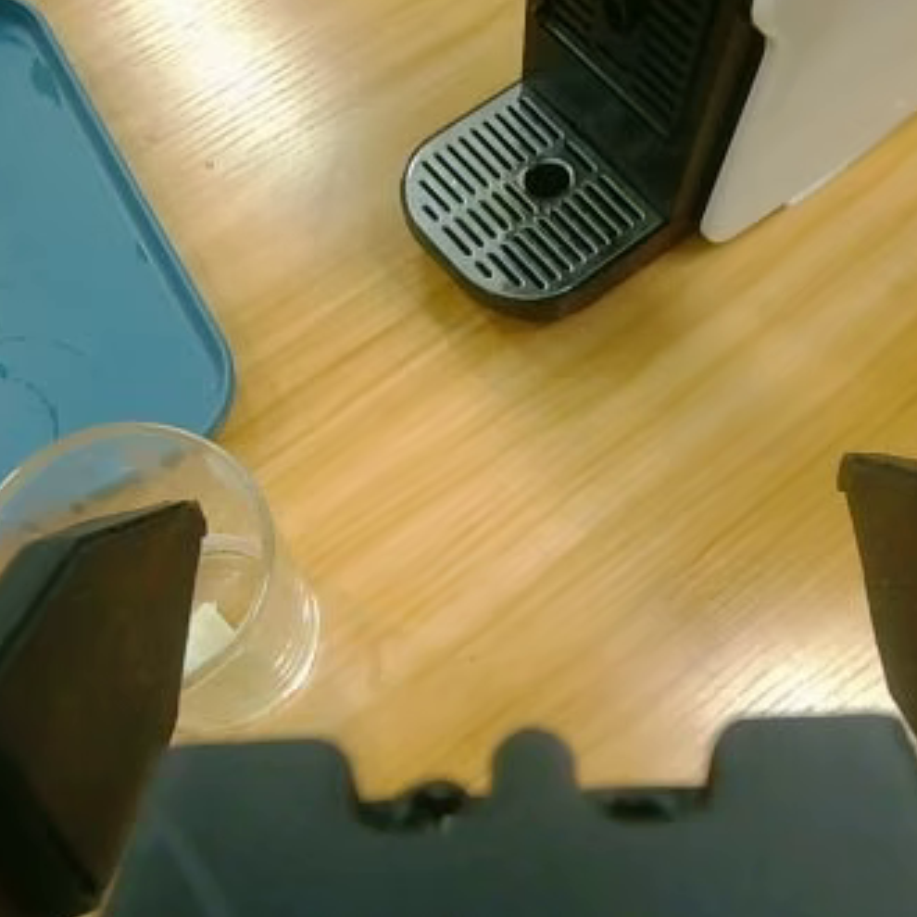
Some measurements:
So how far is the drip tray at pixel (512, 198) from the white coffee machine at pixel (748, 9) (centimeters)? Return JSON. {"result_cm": 10.3}
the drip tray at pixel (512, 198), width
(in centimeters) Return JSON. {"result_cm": 8.0}
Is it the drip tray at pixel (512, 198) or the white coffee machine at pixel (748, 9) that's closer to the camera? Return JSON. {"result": "white coffee machine"}
